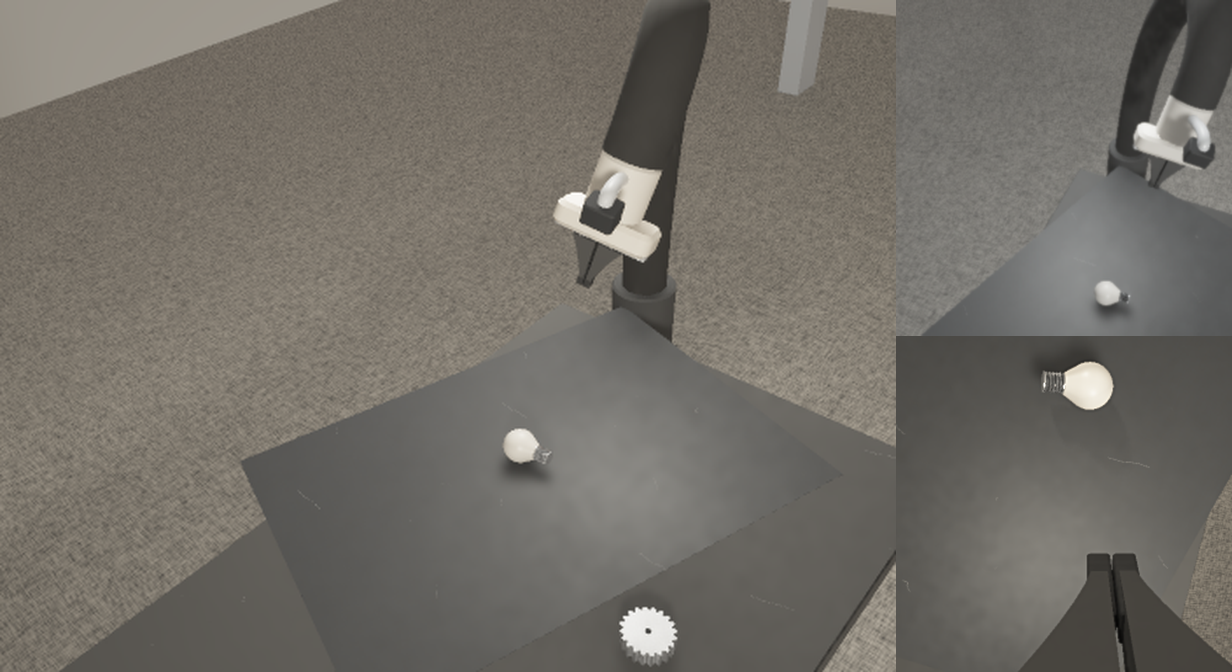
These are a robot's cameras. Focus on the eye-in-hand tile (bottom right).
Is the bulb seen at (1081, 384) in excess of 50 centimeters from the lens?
No
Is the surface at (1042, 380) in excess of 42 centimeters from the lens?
No
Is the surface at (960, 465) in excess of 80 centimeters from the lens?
No
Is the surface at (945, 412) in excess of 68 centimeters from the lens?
No
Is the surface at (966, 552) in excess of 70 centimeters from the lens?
No
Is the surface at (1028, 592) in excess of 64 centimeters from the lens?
No
